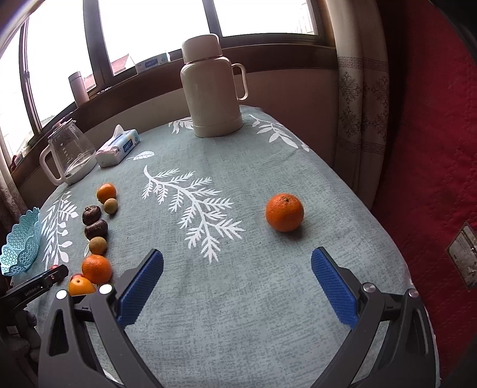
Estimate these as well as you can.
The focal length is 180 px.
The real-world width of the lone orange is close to 0.039 m.
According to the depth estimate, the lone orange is 0.169 m from the camera.
